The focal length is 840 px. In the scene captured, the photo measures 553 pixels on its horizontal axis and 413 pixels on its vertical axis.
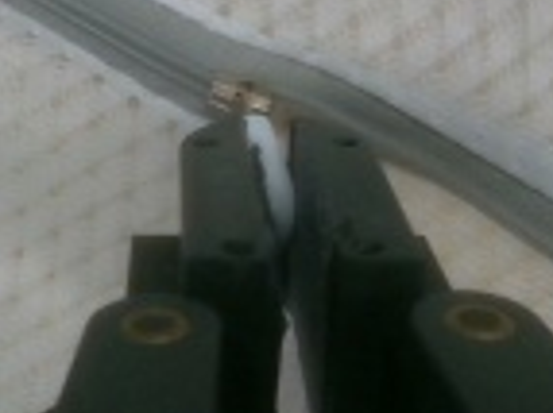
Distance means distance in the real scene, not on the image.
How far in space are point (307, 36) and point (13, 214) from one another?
6.0 cm

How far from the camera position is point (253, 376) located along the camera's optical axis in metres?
0.080

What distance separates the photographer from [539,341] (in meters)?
0.071

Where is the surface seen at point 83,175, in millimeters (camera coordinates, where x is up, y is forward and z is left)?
(5, 142, 33)

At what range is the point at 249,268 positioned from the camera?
0.254 feet

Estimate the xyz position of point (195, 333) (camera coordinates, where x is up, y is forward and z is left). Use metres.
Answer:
(-0.010, 0.069, 0.007)

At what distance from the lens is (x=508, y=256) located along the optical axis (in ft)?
0.425

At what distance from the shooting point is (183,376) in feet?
0.213

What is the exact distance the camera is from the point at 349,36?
129 millimetres

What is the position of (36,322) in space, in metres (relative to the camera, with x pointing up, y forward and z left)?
(-0.020, 0.145, 0.042)

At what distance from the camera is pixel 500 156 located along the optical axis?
12.4cm

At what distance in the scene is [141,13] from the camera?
0.140m

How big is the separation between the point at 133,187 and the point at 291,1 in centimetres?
4.0

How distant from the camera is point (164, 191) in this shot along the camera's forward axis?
0.448 feet

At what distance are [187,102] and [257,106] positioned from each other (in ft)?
0.046

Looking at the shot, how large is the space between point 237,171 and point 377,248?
0.84 inches
